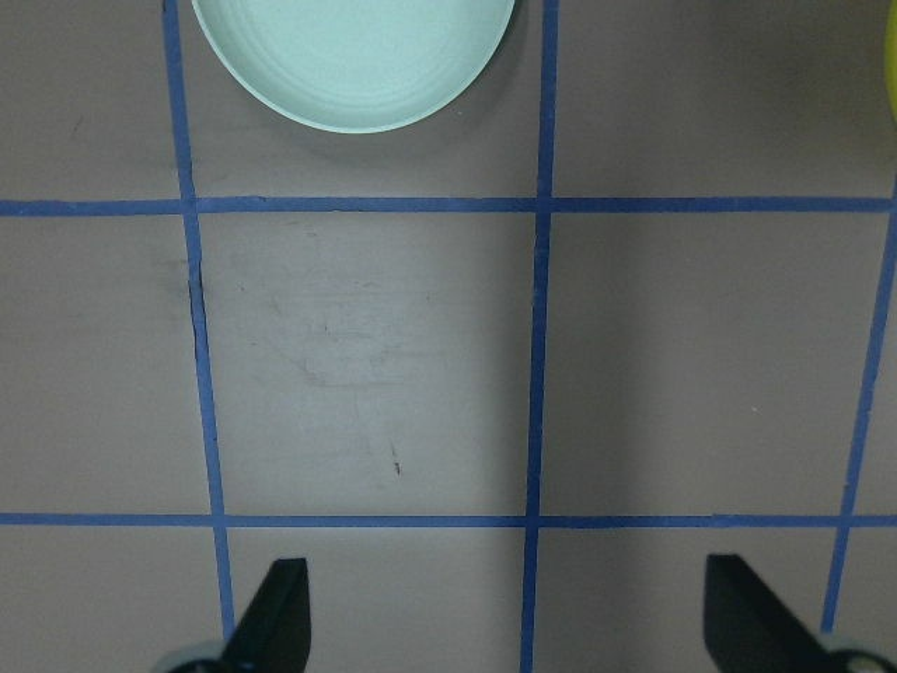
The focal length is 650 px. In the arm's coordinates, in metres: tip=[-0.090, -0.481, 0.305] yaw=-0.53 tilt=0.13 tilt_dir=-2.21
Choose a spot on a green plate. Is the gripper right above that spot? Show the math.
Green plate: at (346, 66)
Going straight down, the gripper lands at: (475, 318)
Error right in the picture ~ -0.083 m
Error up in the picture ~ 0.167 m
Picture right, in the arm's axes = (cos(yaw), sin(yaw)) = (cos(-0.53), sin(-0.53)) = (0.863, -0.506)
Picture up, in the arm's axes = (-sin(yaw), cos(yaw)) = (0.506, 0.863)
Move = error right * picture right + error up * picture up = -0.083 * (0.863, -0.506) + 0.167 * (0.506, 0.863) = (0.013, 0.186) m
New position = tip + move = (-0.090, -0.481) + (0.013, 0.186) = (-0.077, -0.295) m
Distance to move = sqrt(0.013**2 + 0.186**2) = 0.186 m
Lined up (within 0.02 m)? 0.186 >= 0.02, so no
